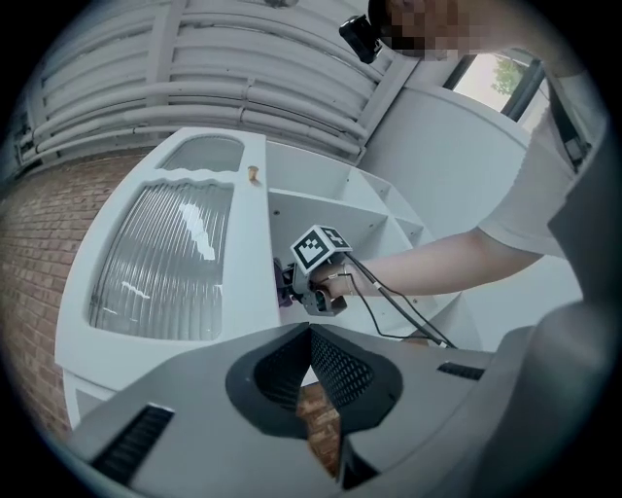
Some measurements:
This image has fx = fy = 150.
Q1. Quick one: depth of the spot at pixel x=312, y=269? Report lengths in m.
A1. 0.240 m

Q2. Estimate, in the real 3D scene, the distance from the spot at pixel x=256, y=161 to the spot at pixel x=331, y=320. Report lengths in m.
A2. 0.487 m

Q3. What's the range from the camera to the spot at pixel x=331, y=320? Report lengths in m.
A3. 0.430 m

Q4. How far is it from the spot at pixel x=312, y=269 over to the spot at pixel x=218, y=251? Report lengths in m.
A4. 0.143 m

